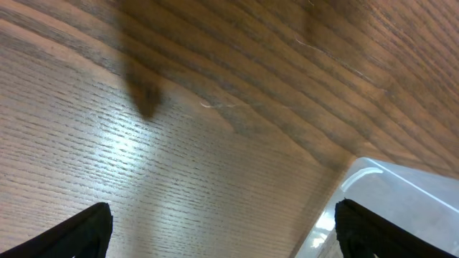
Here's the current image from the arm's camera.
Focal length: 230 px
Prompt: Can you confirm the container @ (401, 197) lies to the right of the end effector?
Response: Yes.

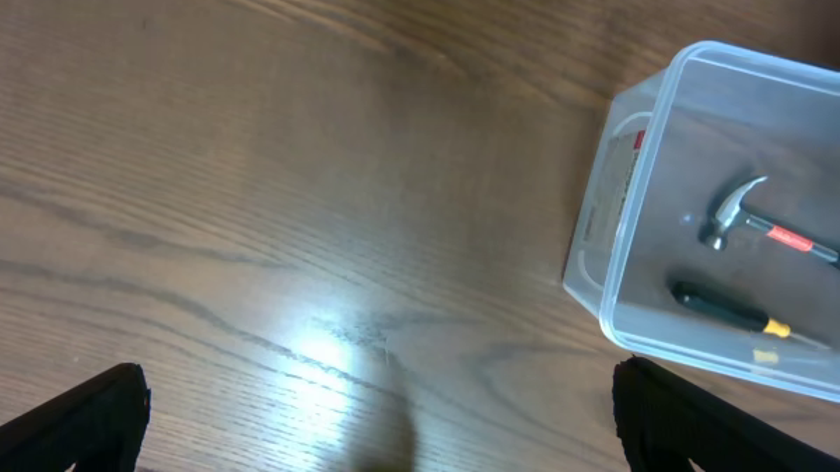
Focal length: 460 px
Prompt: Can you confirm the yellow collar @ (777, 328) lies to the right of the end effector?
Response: Yes.

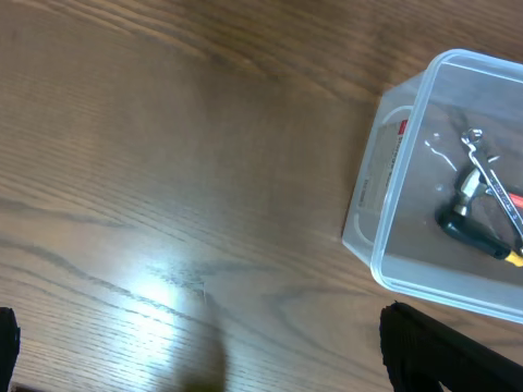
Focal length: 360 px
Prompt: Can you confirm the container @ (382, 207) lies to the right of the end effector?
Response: Yes.

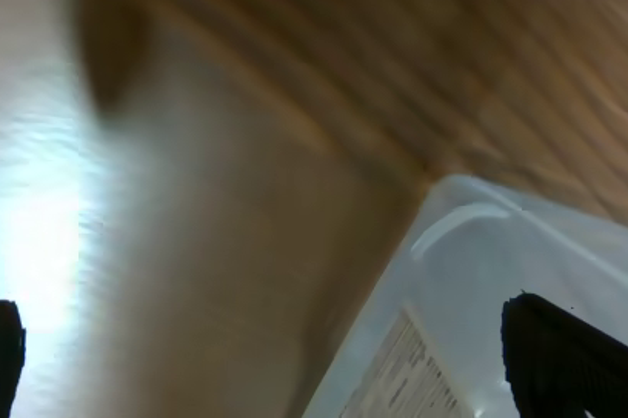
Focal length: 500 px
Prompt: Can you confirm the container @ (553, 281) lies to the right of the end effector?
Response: Yes.

